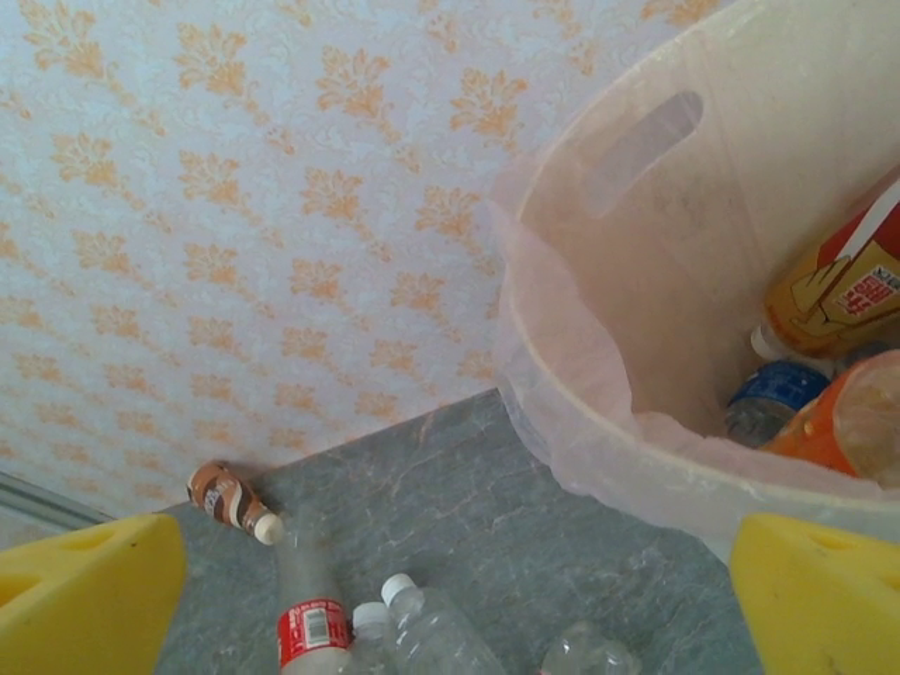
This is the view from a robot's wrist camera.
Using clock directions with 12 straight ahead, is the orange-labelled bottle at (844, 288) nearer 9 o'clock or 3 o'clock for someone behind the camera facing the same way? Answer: 3 o'clock
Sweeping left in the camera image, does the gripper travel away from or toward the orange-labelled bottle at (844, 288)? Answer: away from
